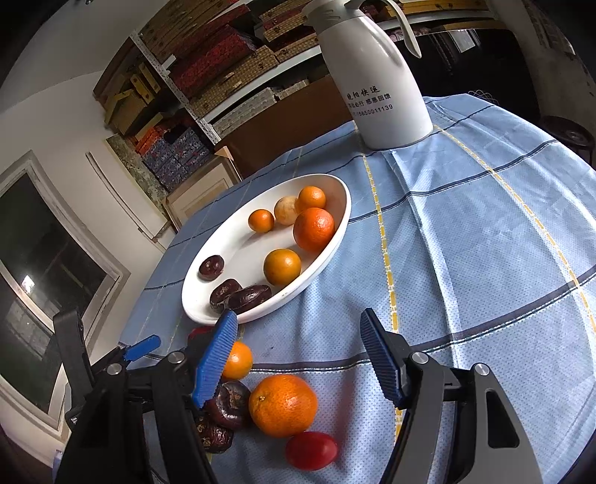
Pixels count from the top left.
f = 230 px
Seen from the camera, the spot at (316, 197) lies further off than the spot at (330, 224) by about 6 cm.
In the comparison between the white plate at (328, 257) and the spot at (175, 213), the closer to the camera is the white plate at (328, 257).
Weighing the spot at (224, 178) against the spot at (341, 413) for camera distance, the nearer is the spot at (341, 413).
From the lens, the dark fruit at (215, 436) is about 13 cm away.
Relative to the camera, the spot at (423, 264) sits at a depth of 17 cm.
